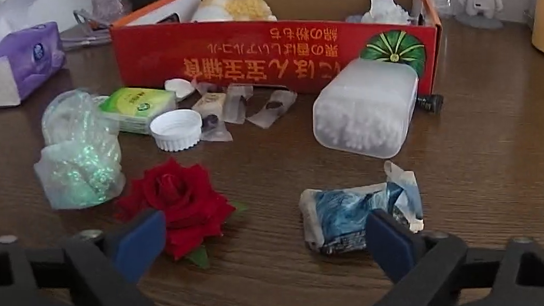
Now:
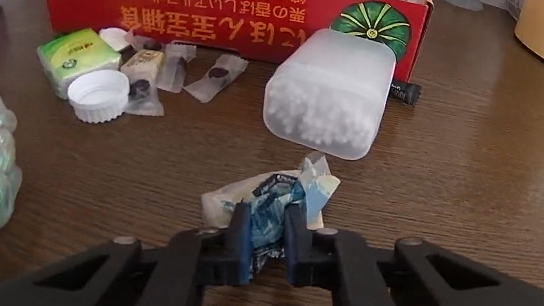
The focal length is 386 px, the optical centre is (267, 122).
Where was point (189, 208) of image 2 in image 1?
[262, 203]
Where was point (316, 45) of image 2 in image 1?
[349, 71]
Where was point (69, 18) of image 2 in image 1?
[138, 73]
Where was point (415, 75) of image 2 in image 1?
[441, 88]
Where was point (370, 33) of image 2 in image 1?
[392, 57]
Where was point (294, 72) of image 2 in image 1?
[334, 93]
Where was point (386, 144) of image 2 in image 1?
[417, 145]
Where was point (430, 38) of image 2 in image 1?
[453, 58]
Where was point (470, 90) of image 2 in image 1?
[490, 95]
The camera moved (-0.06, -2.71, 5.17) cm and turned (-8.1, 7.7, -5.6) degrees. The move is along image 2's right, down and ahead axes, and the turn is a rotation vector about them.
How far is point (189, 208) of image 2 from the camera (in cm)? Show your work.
Match in image 1: (262, 203)
Lens distortion: small
Corrected for the turn = (262, 203) rotated by (8.1, -7.7, 5.6) degrees = (205, 145)
Disparity in y = 145 - 208 = -63 px
Pixels from centre = 145 - 122 = 23 px
Depth = (focal length · move down - pixels from centre · move ahead) / disparity = (386 · (-2.71) - 23 · 5.17) / (-63) = (-1046.06 - 118.91) / (-63) = -1164.97 / (-63) = 18.5 cm
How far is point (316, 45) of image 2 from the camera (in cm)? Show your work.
Match in image 1: (349, 71)
Lens distortion: small
Corrected for the turn = (349, 71) rotated by (8.1, -7.7, 5.6) degrees = (305, 22)
Disparity in y = 22 - 45 = -23 px
Pixels from centre = 22 - 122 = -100 px
Depth = (focal length · move down - pixels from centre · move ahead) / disparity = (386 · (-2.71) - (-100) · 5.17) / (-23) = (-1046.06 - (-517)) / (-23) = -529.06 / (-23) = 23.0 cm
